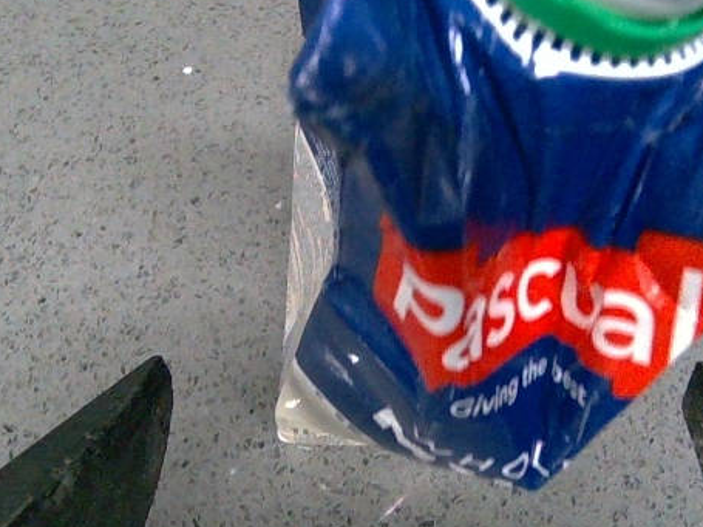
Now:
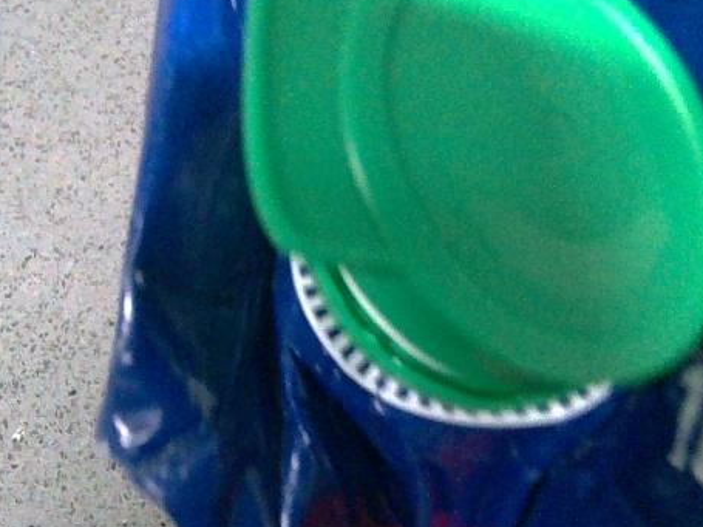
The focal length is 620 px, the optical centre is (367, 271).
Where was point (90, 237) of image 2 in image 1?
[54, 153]
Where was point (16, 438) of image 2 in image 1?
out of view
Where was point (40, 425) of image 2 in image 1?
[11, 330]
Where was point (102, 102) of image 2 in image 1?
[63, 25]
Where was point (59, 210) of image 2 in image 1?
[22, 129]
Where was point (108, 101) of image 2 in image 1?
[69, 24]
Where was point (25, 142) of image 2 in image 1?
out of view
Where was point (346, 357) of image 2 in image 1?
moved
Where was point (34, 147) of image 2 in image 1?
out of view
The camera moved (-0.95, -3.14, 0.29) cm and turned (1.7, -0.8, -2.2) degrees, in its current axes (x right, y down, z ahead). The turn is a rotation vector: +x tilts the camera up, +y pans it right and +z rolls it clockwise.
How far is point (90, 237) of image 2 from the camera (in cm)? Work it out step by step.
Same point in image 1: (54, 153)
Lens distortion: small
Corrected for the turn = (54, 153) rotated by (-1.7, 0.8, 2.2) degrees = (71, 161)
Disparity in y = 161 − 237 = -76 px
Pixels from centre = 161 − 271 = -110 px
Depth = (focal length × move down − pixels from centre × move ahead) / disparity = (620 × (-3.14) − (-110) × 0.29) / (-76) = (-1946.8 − (-31.9)) / (-76) = -1914.9 / (-76) = 25.2 cm
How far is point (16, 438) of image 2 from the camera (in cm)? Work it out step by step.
Same point in image 1: out of view, so can't triangulate
Depth ≈ 21.4 cm
